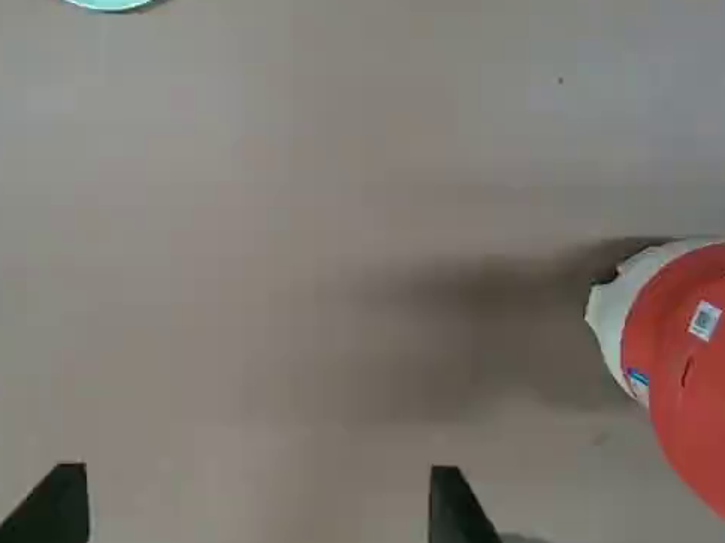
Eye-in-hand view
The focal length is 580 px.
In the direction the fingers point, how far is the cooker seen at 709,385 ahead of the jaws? Estimated 25.7 centimeters.
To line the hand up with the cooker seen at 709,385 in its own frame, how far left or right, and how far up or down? You'd move 30.3 centimeters right and 5.3 centimeters down.
